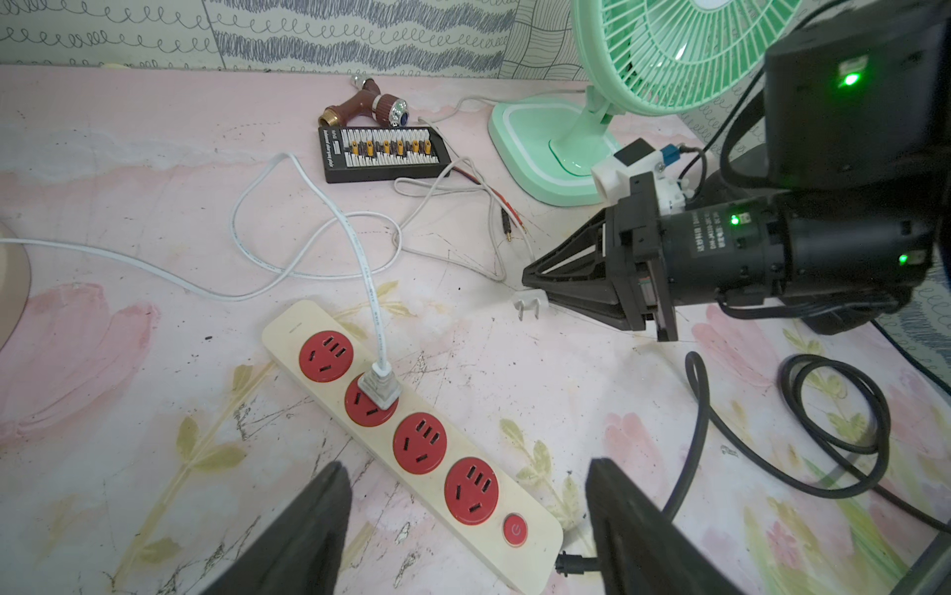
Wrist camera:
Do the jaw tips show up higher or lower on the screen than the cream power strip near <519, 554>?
Higher.
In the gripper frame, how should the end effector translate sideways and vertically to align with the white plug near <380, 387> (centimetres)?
Left 5.8 cm; down 6.4 cm.
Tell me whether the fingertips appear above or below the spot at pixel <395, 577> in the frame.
Above.
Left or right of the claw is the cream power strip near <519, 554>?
Right.
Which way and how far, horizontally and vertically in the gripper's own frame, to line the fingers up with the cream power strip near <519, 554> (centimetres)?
Right 3.2 cm; down 14.8 cm.
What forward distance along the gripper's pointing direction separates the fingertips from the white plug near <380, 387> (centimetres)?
10.5 cm.
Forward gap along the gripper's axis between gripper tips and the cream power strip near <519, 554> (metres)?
0.056 m.
